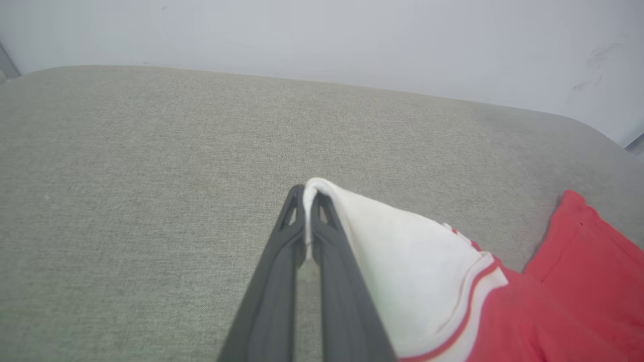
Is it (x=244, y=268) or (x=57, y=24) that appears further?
(x=57, y=24)

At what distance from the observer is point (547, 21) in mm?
525

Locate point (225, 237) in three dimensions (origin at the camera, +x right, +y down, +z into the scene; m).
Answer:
(-0.071, 0.047, 0.184)

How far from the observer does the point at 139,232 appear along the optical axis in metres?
0.18

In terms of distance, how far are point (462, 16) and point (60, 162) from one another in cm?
68.2

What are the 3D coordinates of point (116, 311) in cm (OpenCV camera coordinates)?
(-12.3, 8.4, 14.3)

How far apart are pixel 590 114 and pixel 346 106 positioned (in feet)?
3.02

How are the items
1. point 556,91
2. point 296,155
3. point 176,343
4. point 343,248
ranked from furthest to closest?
1. point 556,91
2. point 296,155
3. point 176,343
4. point 343,248

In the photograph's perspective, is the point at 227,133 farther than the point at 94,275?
Yes

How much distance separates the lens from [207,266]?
168 mm

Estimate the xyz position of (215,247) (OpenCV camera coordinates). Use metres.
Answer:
(-0.076, 0.053, 0.178)

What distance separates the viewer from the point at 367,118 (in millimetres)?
332

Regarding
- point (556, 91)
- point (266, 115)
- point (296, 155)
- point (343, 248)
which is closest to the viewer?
point (343, 248)

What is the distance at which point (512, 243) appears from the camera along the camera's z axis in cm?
22.4

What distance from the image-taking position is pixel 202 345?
0.14 m

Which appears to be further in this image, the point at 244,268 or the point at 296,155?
the point at 296,155

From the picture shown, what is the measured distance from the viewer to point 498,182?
281 millimetres

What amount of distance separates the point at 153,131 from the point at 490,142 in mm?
419

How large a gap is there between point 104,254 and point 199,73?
0.993ft

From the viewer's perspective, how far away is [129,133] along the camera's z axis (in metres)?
0.24

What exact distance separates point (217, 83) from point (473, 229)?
0.36m

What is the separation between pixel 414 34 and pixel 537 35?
307 millimetres

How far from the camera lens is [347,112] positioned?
13.16 inches
